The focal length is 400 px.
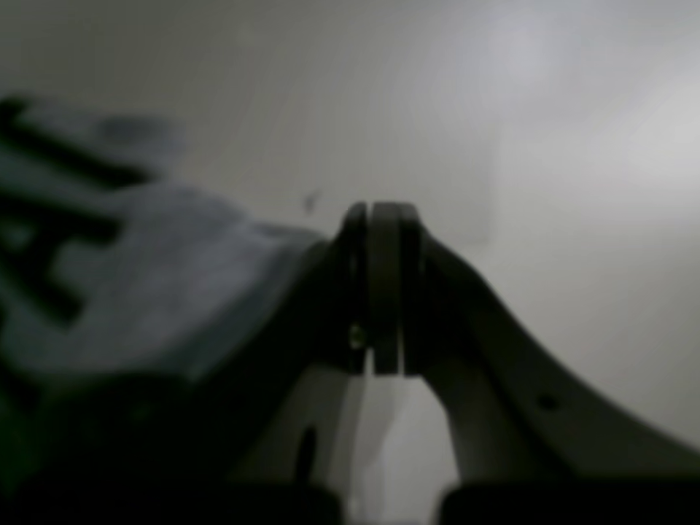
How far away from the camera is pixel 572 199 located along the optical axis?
0.133 m

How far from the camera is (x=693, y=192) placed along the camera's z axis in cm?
13.5

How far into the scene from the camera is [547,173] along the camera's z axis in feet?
0.434

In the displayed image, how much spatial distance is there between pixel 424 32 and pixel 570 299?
104 millimetres

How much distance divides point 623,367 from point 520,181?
8.3cm

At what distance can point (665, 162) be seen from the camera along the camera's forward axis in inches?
5.25

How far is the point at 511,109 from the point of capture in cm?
13.1

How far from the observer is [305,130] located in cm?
12.8

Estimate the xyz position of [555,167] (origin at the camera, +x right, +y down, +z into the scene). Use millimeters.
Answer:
(72, -33, 132)

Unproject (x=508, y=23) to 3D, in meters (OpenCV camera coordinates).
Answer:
(0.053, -0.080, 0.128)

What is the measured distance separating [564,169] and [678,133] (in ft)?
0.156

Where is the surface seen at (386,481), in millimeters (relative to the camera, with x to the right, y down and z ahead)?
(13, 79, 142)

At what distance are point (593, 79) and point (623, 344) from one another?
0.321ft

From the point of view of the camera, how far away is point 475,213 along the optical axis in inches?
5.24

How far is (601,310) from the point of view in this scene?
13.8 centimetres

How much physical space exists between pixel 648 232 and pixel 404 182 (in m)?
0.093

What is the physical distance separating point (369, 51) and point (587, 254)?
4.02 inches

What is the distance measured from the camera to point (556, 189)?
133 mm
